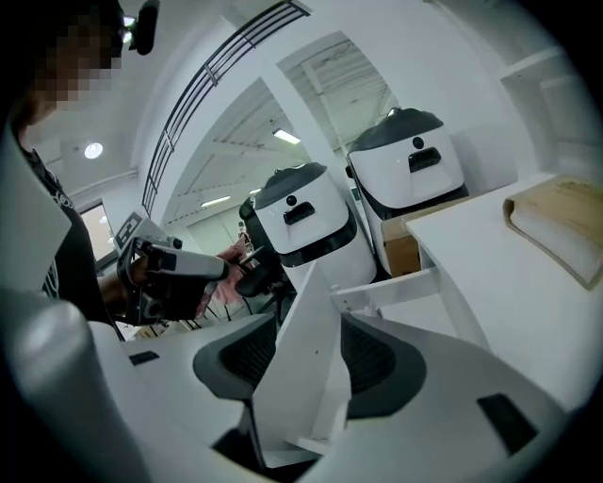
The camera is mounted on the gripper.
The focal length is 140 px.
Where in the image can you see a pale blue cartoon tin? Not found
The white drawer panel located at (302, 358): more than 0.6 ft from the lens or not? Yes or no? Yes
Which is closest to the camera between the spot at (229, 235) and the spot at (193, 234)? spot at (193, 234)
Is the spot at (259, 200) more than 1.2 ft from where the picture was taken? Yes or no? Yes
